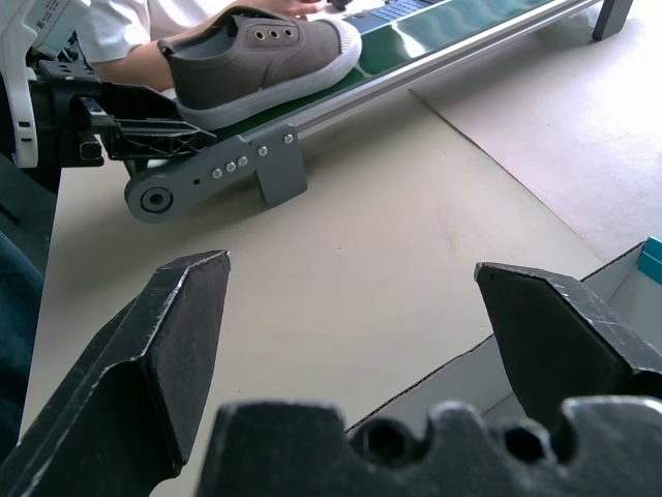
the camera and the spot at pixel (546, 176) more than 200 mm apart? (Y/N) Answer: Y
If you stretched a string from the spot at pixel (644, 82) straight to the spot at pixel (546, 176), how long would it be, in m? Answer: Roughly 0.179 m.
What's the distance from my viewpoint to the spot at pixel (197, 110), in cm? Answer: That's 28.6 cm.
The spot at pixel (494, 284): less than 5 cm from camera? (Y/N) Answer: N
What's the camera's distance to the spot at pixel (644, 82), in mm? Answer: 393 mm, roughly.
